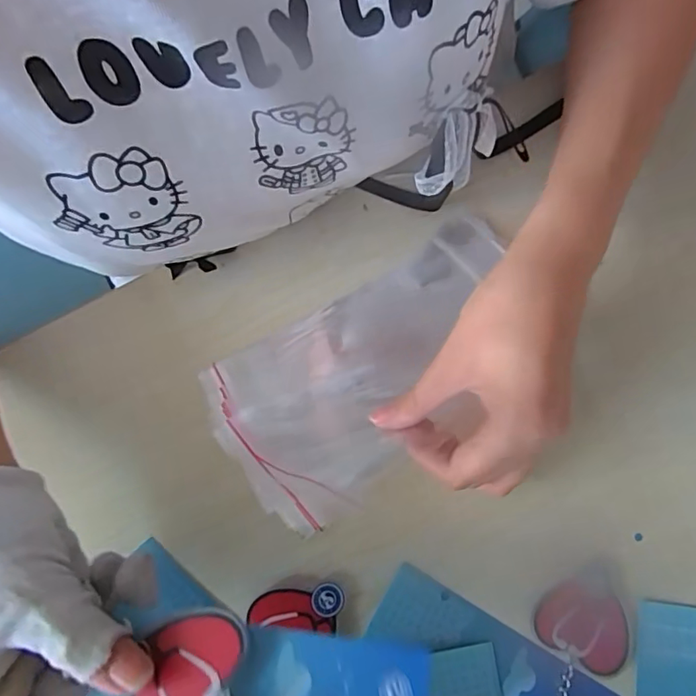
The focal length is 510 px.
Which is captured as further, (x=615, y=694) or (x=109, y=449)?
(x=109, y=449)

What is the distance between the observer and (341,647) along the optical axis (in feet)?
0.631

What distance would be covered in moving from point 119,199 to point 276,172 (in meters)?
0.066

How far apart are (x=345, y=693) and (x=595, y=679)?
0.485ft

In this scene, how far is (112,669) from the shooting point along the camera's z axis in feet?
0.625

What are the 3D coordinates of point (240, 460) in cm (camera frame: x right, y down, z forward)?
(-6.0, 6.4, 29.2)

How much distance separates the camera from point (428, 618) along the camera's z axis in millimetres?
258

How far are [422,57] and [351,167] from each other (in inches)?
2.26

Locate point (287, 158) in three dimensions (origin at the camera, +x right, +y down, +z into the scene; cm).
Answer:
(-2.5, -8.3, 23.7)

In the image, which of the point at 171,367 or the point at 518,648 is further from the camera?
the point at 171,367

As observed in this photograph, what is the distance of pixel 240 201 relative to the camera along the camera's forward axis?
0.808 ft

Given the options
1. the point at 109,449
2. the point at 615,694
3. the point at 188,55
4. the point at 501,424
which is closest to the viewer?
the point at 188,55

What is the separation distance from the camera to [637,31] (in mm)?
245

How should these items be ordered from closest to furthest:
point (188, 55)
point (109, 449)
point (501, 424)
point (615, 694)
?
point (188, 55) < point (501, 424) < point (615, 694) < point (109, 449)

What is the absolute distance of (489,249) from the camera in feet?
0.998

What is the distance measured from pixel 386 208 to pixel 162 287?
145mm

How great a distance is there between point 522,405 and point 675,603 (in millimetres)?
158

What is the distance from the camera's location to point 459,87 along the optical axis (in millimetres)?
235

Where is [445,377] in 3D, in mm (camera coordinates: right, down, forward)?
(47, 14, 239)

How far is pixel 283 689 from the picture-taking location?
0.618 ft

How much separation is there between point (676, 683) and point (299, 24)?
34.7cm

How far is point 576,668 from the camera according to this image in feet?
0.798

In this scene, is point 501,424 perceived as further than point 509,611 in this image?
No
